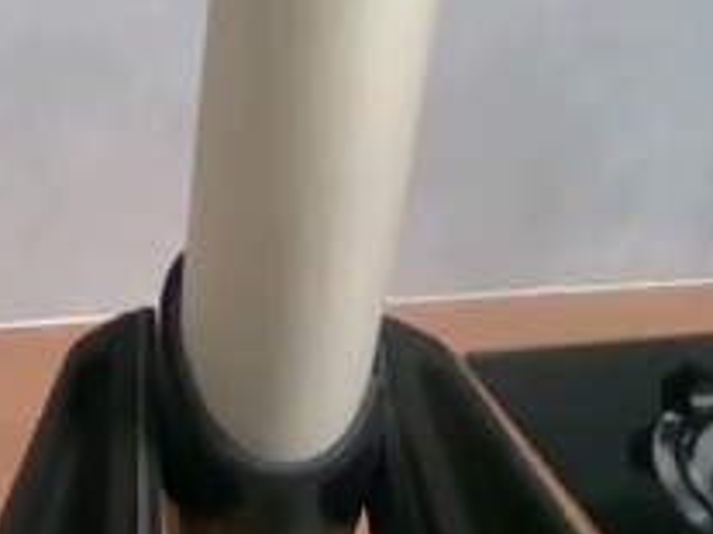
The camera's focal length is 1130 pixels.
The 3D distance between the point at x=638, y=356 and the point at x=43, y=132 comes to 478 mm.
Looking through the camera, the point at x=645, y=518 is about 719 mm away.
Seen from the camera, the point at x=22, y=249 lies at a depth of 695 mm.
Seen from the camera, the point at x=46, y=225 lies at a depth of 693 mm.
Comparing the point at x=535, y=8 and the point at x=43, y=132, the more distant object is the point at x=535, y=8.
A straight line from the point at x=22, y=249 to the point at x=652, y=187 would be 492 mm long.
Measured point to point, the point at x=46, y=225 and the point at x=535, y=8 are 341 mm apart.
The point at x=638, y=356 appears at a camera distance of 884 mm.
